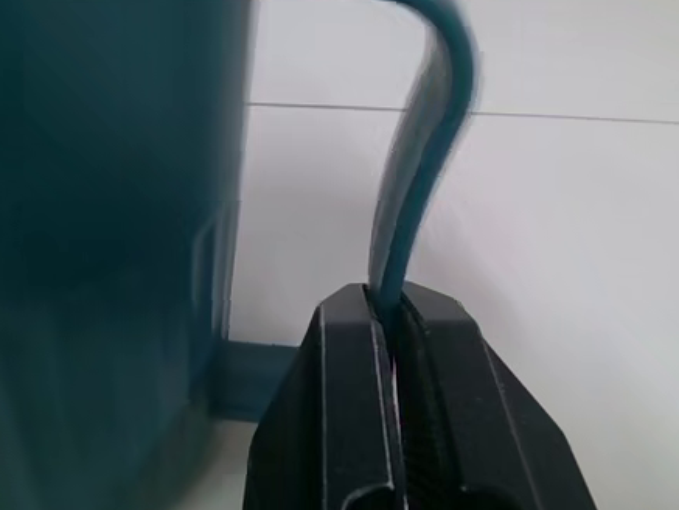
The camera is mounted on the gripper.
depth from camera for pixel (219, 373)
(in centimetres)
around 9.9 cm
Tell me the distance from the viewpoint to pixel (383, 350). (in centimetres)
around 7.1 cm
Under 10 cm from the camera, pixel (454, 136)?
yes
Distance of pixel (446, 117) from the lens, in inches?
around 2.8 in
